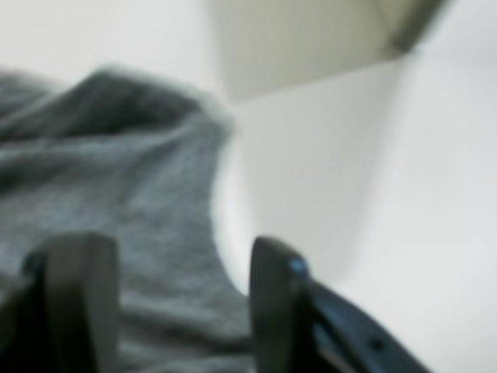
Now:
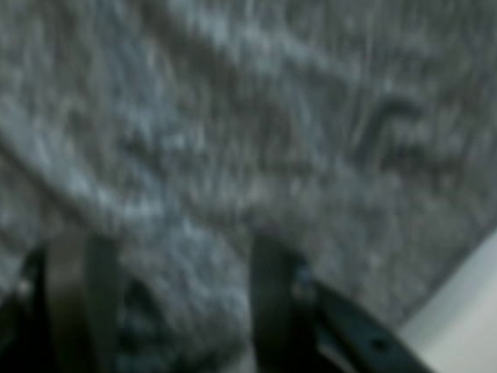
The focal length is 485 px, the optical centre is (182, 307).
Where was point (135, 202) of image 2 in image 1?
out of view
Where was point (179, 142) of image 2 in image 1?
out of view
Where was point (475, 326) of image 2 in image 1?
out of view
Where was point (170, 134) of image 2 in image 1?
out of view
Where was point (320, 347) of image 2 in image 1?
on the gripper
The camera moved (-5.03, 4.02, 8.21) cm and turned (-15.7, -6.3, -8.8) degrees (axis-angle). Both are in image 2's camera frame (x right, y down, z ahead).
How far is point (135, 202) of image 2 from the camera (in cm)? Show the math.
Same point in image 1: out of view, so can't triangulate
Estimated depth: about 12.1 cm
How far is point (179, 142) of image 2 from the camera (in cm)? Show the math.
Same point in image 1: out of view, so can't triangulate
Estimated depth: about 12.8 cm
